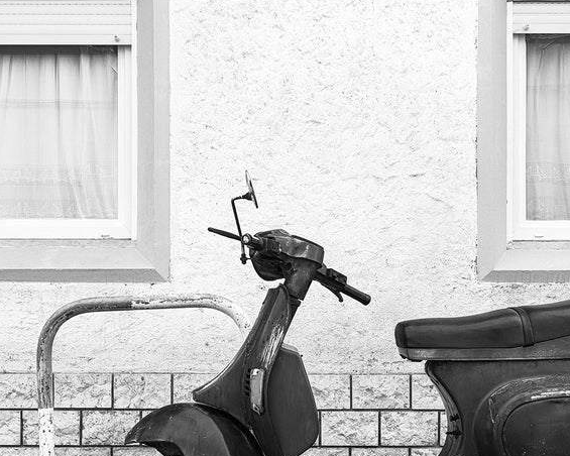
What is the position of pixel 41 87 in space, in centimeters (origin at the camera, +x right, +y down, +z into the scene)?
(-168, -96, 645)

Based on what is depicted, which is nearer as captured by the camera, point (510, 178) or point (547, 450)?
point (547, 450)

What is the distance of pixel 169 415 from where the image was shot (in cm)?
352

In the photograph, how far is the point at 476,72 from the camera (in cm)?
621

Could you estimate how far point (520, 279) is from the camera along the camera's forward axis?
6.11m

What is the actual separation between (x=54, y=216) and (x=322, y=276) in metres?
3.24

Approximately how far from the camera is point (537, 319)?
376 centimetres

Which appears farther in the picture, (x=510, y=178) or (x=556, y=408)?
(x=510, y=178)

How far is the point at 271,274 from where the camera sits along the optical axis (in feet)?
12.1

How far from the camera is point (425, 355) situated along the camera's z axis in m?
3.74

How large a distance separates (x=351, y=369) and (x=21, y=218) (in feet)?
8.12

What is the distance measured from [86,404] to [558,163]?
362cm

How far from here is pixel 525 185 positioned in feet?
21.5

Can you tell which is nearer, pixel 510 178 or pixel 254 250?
pixel 254 250

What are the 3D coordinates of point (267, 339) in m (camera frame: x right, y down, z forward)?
(-0.07, 0.43, 3.57)

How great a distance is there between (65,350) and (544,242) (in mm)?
3271

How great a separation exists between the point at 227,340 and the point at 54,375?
113 centimetres

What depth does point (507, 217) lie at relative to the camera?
641cm

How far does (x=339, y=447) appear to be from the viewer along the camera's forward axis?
5.78m

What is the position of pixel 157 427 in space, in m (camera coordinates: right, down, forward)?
(-0.49, 0.76, 3.49)

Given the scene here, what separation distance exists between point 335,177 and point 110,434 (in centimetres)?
218
